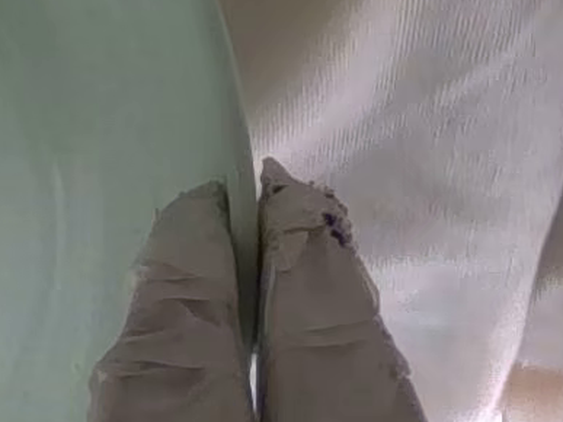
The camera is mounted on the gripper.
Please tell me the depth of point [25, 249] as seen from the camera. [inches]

6.9in, roughly.

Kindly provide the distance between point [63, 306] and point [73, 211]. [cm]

Looks like 1.9cm.

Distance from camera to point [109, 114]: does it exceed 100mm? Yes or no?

yes

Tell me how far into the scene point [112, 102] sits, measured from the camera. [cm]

The depth is 16.0cm.

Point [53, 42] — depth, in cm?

I'd estimate 16.3cm.

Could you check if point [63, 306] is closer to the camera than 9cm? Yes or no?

no

